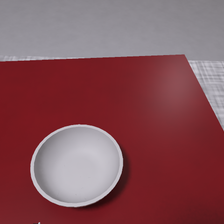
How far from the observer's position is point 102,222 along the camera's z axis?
0.22 m

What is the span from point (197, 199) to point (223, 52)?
1415 millimetres

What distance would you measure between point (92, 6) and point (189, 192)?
1730 millimetres

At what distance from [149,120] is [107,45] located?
3.974 feet

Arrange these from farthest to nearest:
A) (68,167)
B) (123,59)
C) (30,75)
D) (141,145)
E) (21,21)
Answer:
(21,21) → (123,59) → (30,75) → (141,145) → (68,167)

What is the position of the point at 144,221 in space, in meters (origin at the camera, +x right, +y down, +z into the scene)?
(0.030, 0.100, 0.218)

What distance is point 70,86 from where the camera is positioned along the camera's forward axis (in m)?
0.33

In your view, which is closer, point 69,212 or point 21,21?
point 69,212

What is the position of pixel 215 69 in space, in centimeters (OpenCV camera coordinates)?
(15.9, -6.5, 36.3)

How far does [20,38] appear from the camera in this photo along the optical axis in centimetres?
143.9

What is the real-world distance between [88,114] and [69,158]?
64 mm

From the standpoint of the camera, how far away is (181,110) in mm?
307

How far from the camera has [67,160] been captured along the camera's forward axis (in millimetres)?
251

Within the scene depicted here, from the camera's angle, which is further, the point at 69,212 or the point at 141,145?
the point at 141,145

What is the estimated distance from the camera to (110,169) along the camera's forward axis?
0.24 meters

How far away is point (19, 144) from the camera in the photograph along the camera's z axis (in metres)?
0.27

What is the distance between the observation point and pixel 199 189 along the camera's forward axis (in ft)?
0.79

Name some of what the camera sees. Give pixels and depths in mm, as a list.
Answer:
- bowl (76, 165): 247 mm
